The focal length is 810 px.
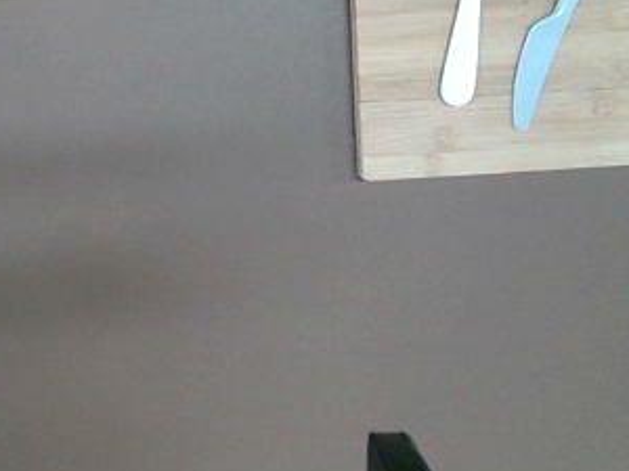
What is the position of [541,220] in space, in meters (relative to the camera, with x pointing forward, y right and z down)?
(0.619, 0.160, -0.013)

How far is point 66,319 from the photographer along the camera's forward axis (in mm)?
584

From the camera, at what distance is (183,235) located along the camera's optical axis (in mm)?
582

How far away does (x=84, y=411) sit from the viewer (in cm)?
60.2

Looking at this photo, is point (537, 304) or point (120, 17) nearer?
point (120, 17)

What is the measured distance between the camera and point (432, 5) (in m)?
0.566

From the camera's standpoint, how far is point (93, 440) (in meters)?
0.608

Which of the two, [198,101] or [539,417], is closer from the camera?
[198,101]

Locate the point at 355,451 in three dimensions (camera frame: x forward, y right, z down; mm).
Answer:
(640, 27, 160)

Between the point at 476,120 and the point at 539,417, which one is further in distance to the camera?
the point at 539,417

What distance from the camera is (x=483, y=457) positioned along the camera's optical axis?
655 mm

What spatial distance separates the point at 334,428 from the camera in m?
0.633

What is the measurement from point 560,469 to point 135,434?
322 millimetres

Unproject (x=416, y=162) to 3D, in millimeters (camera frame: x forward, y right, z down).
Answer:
(590, 70, -53)

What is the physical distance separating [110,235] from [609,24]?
0.380 metres

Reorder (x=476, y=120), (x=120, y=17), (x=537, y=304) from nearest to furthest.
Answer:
(x=120, y=17) → (x=476, y=120) → (x=537, y=304)

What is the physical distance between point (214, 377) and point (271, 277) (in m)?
0.087

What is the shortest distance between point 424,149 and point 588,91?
12.1cm

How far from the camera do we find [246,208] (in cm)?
58.5

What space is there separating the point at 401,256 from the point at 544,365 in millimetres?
137

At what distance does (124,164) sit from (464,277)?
26.0 centimetres

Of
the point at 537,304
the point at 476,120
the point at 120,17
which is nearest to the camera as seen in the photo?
the point at 120,17

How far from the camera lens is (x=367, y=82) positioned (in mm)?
571
